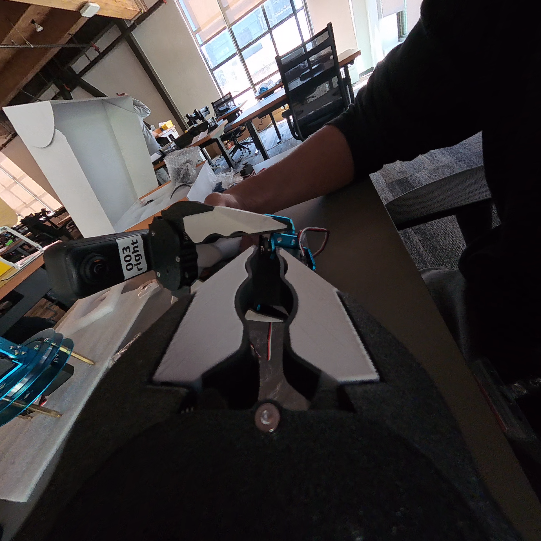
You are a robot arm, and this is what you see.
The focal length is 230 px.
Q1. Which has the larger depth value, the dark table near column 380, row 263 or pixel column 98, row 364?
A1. pixel column 98, row 364

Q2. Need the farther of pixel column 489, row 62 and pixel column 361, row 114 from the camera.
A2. pixel column 361, row 114

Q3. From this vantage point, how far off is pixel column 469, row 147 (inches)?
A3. approximately 62.3 inches

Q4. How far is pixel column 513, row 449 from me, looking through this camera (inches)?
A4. approximately 8.3 inches

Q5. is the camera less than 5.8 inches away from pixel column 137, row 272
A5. no

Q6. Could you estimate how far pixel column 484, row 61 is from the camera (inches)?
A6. approximately 8.1 inches

